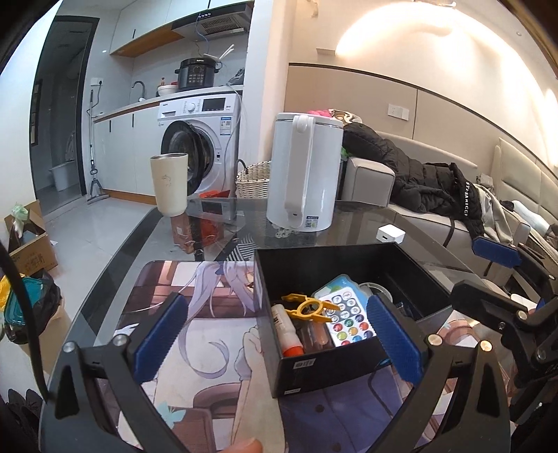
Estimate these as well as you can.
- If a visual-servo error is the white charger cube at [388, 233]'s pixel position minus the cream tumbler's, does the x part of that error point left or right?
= right
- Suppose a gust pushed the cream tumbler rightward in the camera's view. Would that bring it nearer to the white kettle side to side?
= yes
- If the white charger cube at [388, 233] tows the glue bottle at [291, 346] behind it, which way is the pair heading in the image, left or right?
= right
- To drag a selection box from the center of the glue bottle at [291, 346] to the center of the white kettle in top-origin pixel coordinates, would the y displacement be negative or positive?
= negative
